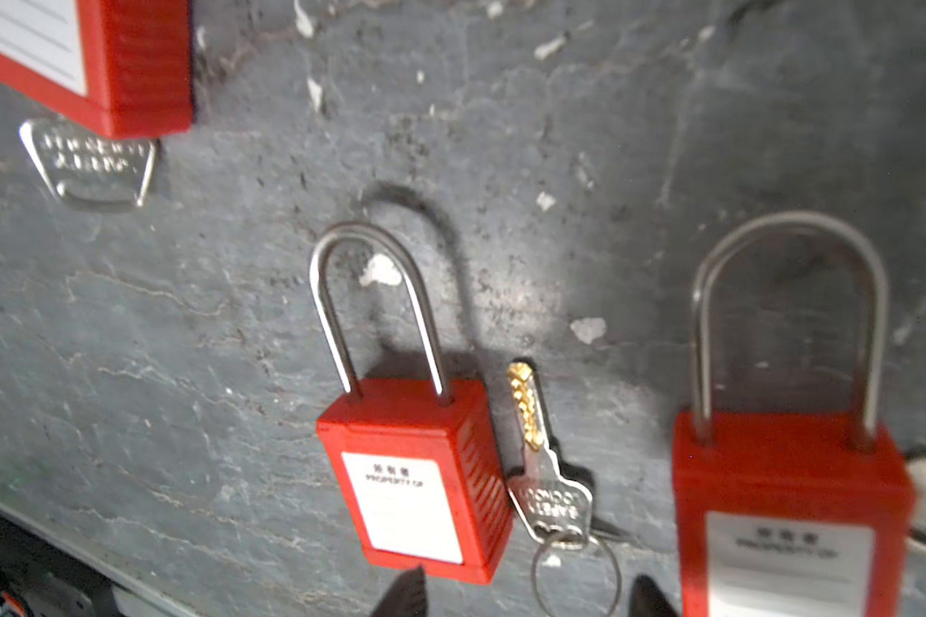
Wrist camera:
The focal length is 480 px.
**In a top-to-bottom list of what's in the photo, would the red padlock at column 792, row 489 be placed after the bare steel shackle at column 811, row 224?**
Yes.

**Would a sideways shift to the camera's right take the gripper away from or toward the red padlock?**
Toward.

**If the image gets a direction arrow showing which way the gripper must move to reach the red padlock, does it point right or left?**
Right.

